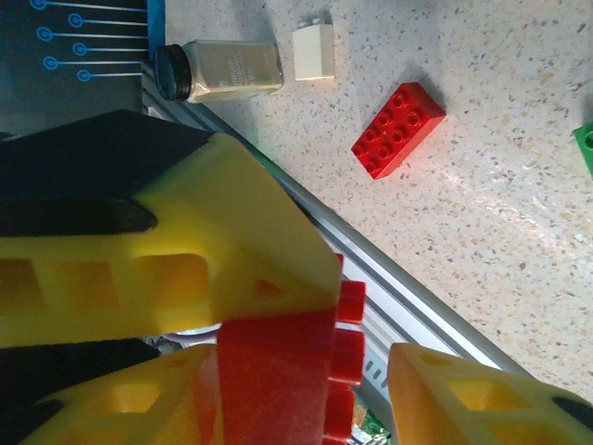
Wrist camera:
In image coordinates where x increases rightward, what sign, positive or negative, does the horizontal displacement from the beige brick at (313, 51) to the black-capped bottle at (217, 70) have?
=> negative
If the black-capped bottle at (217, 70) were pulled directly toward the beige brick at (313, 51), would it move to the left or right in the image?
=> right
